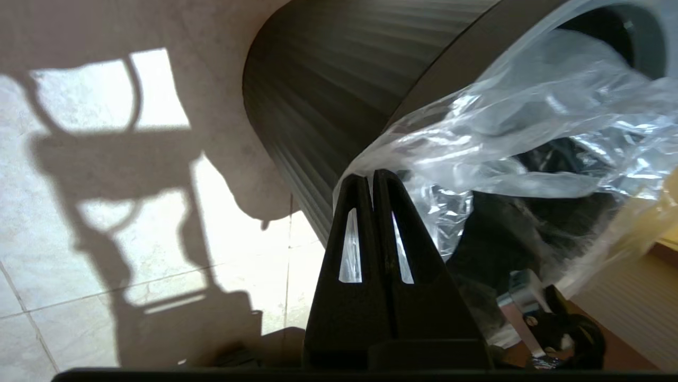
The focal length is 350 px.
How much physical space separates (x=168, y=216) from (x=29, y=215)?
12.2 cm

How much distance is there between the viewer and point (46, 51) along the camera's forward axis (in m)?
0.285

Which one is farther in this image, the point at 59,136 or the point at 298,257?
the point at 298,257

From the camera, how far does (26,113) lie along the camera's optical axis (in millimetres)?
298

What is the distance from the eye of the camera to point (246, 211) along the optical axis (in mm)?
450

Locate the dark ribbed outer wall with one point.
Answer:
(318, 79)

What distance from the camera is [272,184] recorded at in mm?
449

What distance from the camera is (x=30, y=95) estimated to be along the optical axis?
0.294m

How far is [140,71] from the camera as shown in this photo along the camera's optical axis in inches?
12.65

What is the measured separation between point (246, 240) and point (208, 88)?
208 millimetres

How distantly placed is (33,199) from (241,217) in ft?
0.681

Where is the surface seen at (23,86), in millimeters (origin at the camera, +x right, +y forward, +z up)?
(-256, 289, 89)

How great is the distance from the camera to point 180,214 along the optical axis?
409 mm

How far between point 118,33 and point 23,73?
8.0 cm

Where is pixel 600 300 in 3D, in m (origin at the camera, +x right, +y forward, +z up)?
(0.492, 0.618, -0.196)

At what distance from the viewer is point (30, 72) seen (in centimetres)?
28.7

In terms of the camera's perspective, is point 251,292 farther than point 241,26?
Yes

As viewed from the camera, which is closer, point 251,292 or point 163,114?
point 163,114
